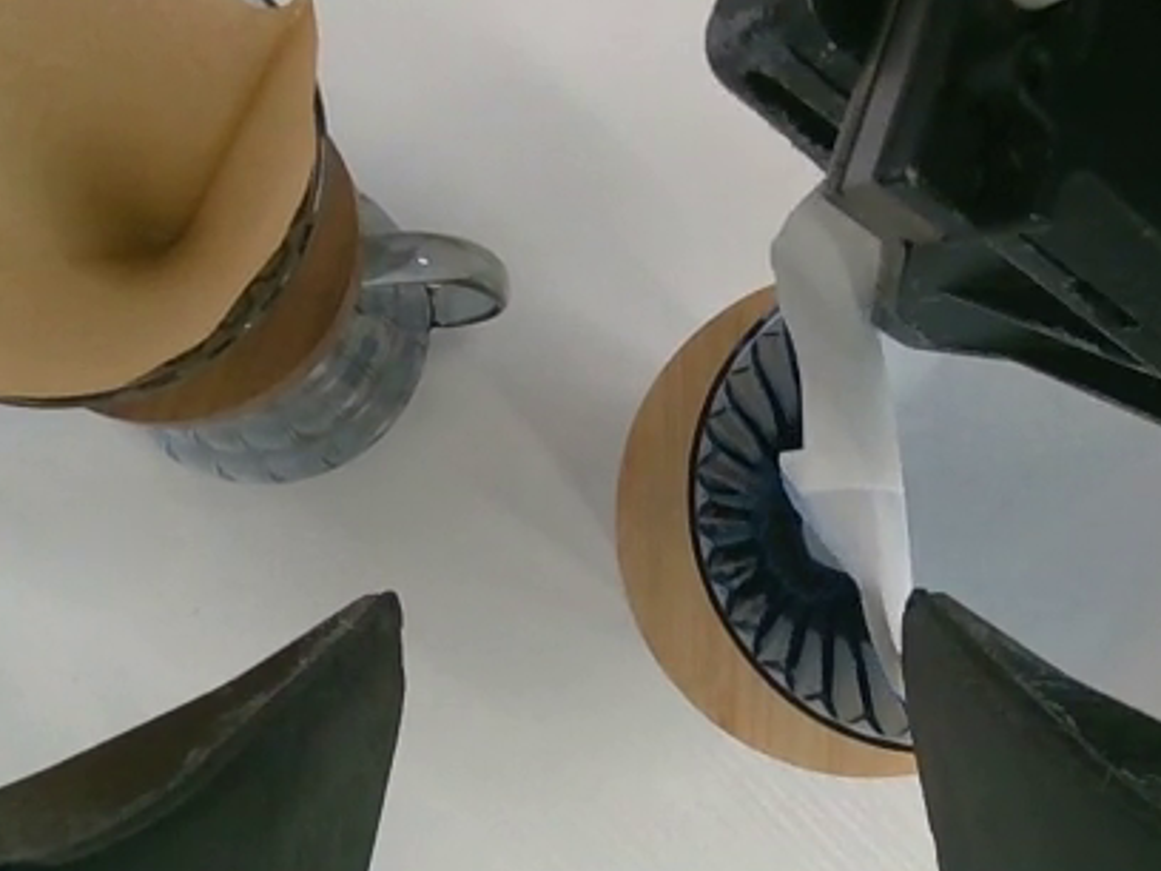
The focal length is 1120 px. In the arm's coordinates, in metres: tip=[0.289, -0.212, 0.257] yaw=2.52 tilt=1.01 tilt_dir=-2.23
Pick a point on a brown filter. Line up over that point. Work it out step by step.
Brown filter: pixel (32, 146)
Where the gripper would land: (626, 621)
Error right in the picture ≈ -0.139 m
Error up in the picture ≈ 0.111 m
Picture right, in the arm's axes = (cos(yaw), sin(yaw)) = (cos(2.52), sin(2.52)) = (-0.813, 0.582)
Picture up, in the arm's axes = (-sin(yaw), cos(yaw)) = (-0.582, -0.813)
Move = error right × picture right + error up × picture up = -0.139 × (-0.813, 0.582) + 0.111 × (-0.582, -0.813) = (0.048, -0.171) m
New position = tip + move = (0.289, -0.212) + (0.048, -0.171) = (0.337, -0.383) m
Length of the move = √(0.048² + (-0.171)²) = 0.178 m
Lined up to begin with (within 0.02 m)? 0.178 ≥ 0.02, so no
